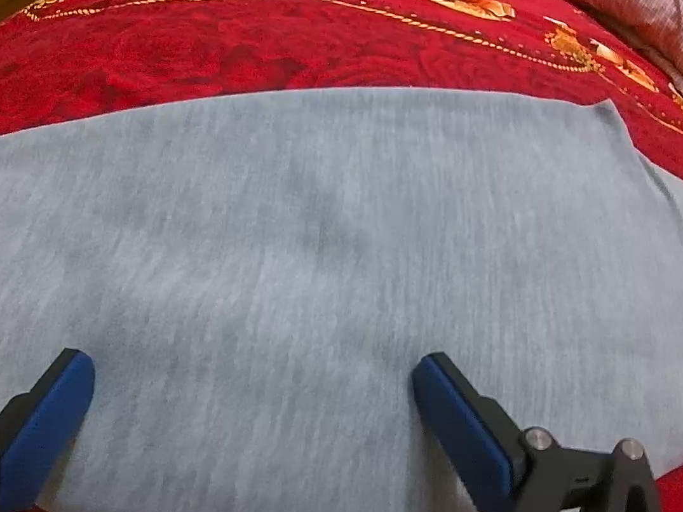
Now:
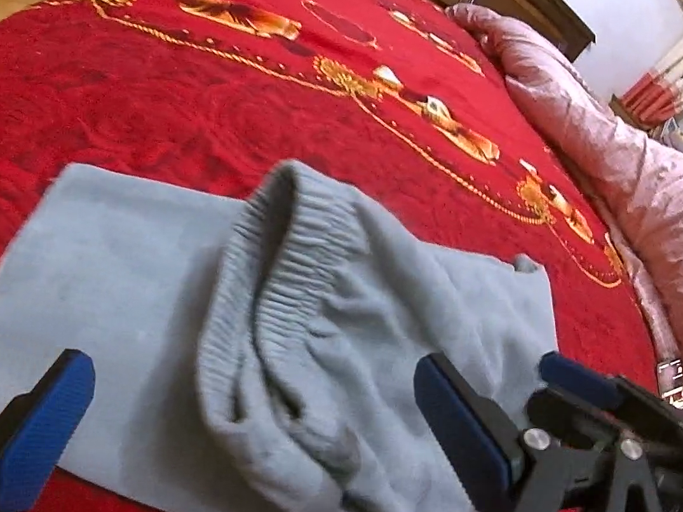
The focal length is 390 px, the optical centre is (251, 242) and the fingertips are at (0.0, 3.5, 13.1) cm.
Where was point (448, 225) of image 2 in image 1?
[446, 75]
